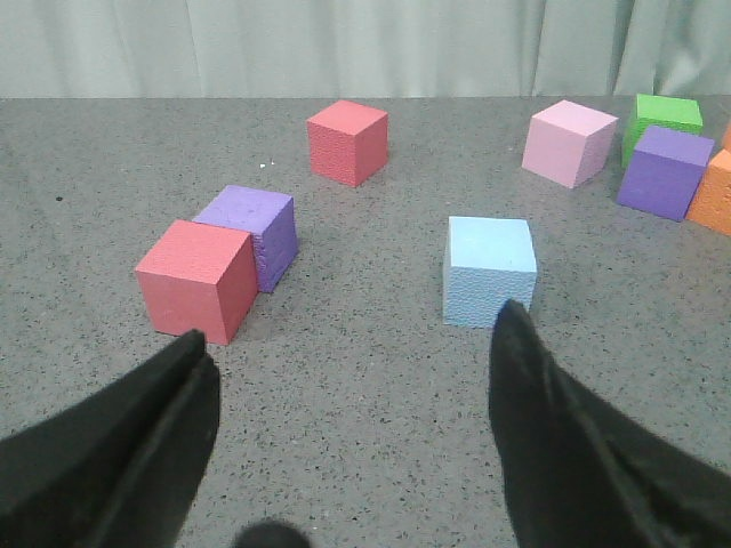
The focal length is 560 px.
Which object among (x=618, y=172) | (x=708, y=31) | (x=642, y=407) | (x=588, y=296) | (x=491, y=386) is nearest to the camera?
(x=491, y=386)

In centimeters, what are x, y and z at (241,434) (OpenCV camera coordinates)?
(-7.8, 11.6, 35.2)

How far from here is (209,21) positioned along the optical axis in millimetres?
703

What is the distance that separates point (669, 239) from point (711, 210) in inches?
1.83

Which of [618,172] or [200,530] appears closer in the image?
[200,530]

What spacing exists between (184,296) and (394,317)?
0.509 feet

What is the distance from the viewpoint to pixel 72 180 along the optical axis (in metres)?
0.591

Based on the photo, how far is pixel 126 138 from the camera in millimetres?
668

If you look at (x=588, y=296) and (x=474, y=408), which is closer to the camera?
(x=474, y=408)

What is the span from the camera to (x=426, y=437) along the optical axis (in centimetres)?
35.0

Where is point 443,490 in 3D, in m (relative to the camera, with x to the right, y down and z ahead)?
(0.044, 0.138, 0.323)

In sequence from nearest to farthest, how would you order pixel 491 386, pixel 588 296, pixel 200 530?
pixel 491 386
pixel 200 530
pixel 588 296

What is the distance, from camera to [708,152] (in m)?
0.508

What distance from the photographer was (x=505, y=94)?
0.760 metres

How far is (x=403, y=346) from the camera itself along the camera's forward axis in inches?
16.09

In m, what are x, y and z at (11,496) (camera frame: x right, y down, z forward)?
(-0.037, 0.026, 0.059)

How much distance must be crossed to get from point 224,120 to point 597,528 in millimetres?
693

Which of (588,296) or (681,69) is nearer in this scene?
(588,296)

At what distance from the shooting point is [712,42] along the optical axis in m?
0.715

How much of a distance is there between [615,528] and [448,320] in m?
0.354

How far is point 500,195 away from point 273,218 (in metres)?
0.247

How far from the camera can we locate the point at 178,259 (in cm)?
39.0

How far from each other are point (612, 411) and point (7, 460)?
0.079 m
